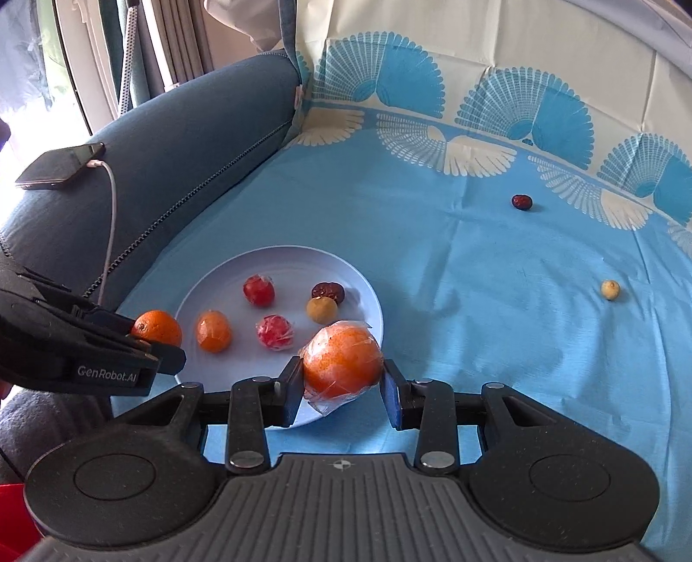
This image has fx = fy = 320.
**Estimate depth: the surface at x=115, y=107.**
In camera coordinates, the surface at x=115, y=107 has a depth of 748 millimeters.

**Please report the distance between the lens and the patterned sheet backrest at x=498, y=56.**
The distance from the camera to the patterned sheet backrest at x=498, y=56 comes out to 408 millimeters.

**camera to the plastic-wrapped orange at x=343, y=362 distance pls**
The estimated depth of the plastic-wrapped orange at x=343, y=362 from the camera is 124 millimeters.

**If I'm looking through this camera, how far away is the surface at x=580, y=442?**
The surface at x=580, y=442 appears at a camera distance of 53 millimeters.

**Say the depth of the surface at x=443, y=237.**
Measured from the camera, the surface at x=443, y=237 is 381 millimeters away.

